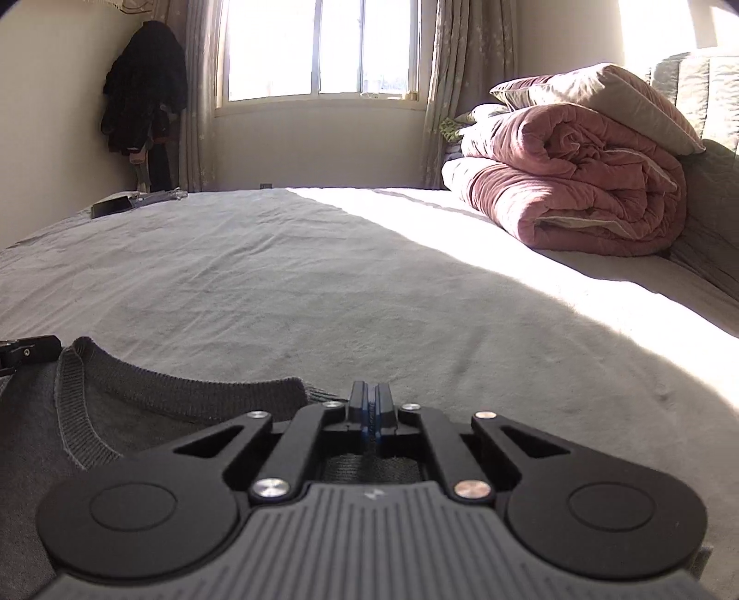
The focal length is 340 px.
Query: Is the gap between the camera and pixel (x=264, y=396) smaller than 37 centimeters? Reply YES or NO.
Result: YES
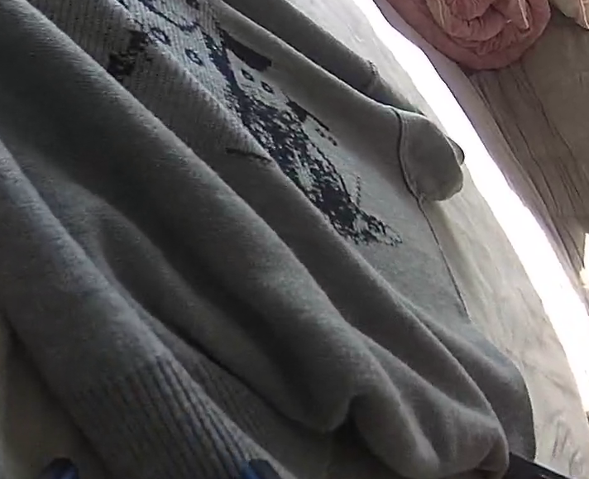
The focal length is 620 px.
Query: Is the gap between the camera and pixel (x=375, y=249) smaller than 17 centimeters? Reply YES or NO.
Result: NO
